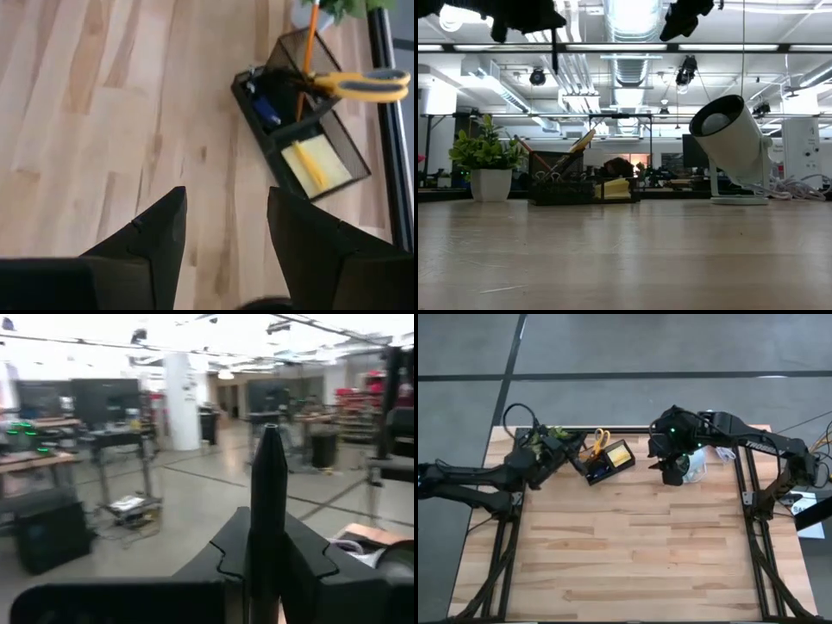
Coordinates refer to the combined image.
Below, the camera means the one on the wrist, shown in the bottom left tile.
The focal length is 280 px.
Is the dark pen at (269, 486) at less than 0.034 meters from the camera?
no
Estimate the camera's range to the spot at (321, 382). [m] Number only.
4.37
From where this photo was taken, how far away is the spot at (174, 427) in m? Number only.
4.97
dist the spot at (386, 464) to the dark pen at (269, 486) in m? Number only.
0.98
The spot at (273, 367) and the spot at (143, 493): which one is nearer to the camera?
spot at (143, 493)
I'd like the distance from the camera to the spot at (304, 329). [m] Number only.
4.31
